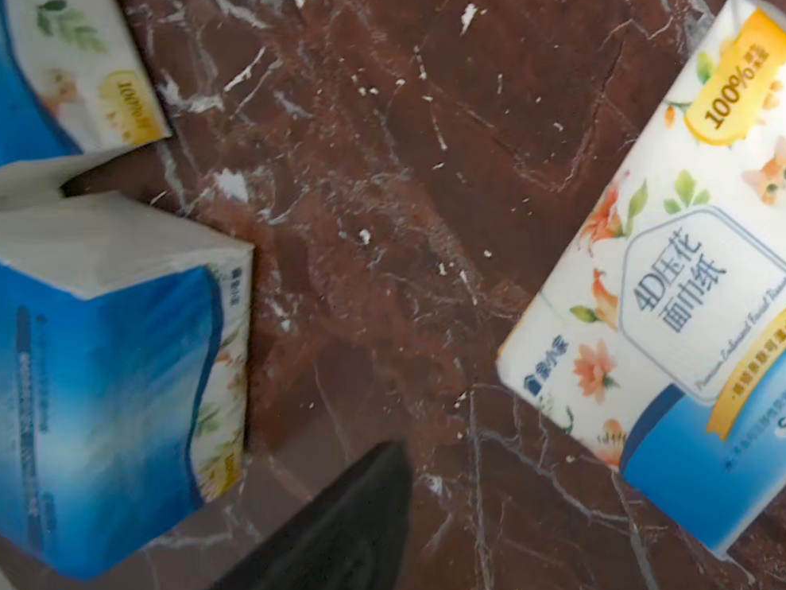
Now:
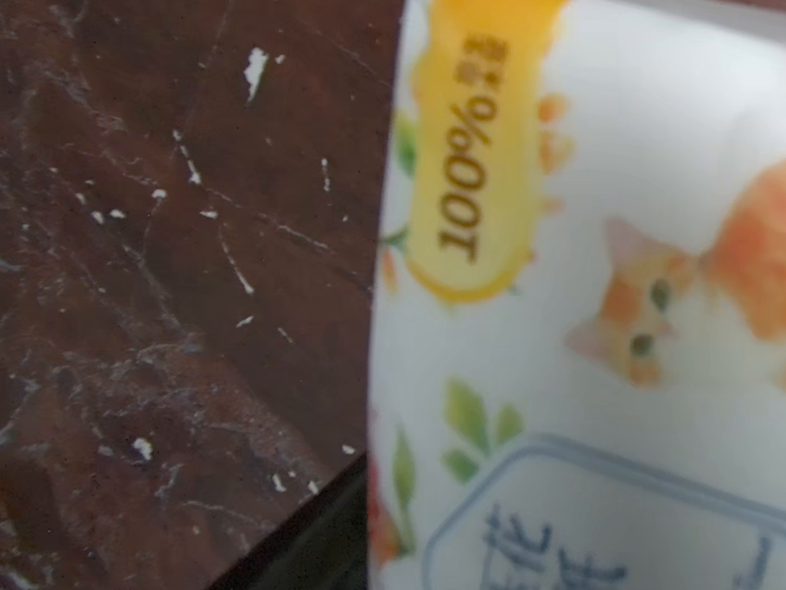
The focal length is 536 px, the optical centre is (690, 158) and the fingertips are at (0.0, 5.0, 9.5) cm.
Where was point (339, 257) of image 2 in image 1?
[500, 134]
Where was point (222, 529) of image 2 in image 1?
[404, 293]
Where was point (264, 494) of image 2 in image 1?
[432, 275]
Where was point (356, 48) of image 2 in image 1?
[528, 11]
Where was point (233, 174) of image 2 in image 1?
[445, 76]
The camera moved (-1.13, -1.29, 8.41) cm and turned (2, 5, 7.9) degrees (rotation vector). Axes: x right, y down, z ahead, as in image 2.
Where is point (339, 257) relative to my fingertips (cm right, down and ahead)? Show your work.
Match in image 1: (500, 134)
Lens distortion: small
Without the rotation = (500, 134) rotated by (-2, -5, -7.9) degrees = (445, 183)
Disparity in x = 445 - 339 = 106 px
Pixels from centre = 445 - 690 = -245 px
Depth = (focal length * move right - pixels from centre * move ahead) / disparity = (536 * (-1.13) - (-245) * 8.41) / 106 = (-605.68 - (-2060.45)) / 106 = 1454.77 / 106 = 13.7 cm
Right of the camera = (x - centre x) * depth / focal length = (339 - 690) * 13.7 / 536 = -9.0 cm
Down from the camera = (y - centre y) * depth / focal length = (257 - 158) * 13.7 / 536 = 2.5 cm
From the fingertips = (right, down, depth) - fingertips = (-9.0, 2.5, 13.7) - (0.0, 5.0, 9.5) = (-9.0, -2.5, 4.2) cm
Between the fingers? no
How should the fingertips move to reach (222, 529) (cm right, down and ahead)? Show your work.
Match in image 1: (404, 293)
Lens distortion: small
Without the rotation = (404, 293) rotated by (-2, -5, -7.9) degrees = (362, 365)
Disparity in y = 365 - 529 = -164 px
Pixels from centre = 365 - 158 = 207 px
Depth = (focal length * move down - pixels from centre * move ahead) / disparity = (536 * (-1.29) - 207 * 8.41) / (-164) = (-691.44 - 1740.87) / (-164) = -2432.31 / (-164) = 14.8 cm
Right of the camera: about -13.0 cm
Down from the camera: about 9.6 cm
From the fingertips = (right, down, depth) - fingertips = (-13.0, 9.6, 14.8) - (0.0, 5.0, 9.5) = (-13.0, 4.6, 5.3) cm
Between the fingers? no
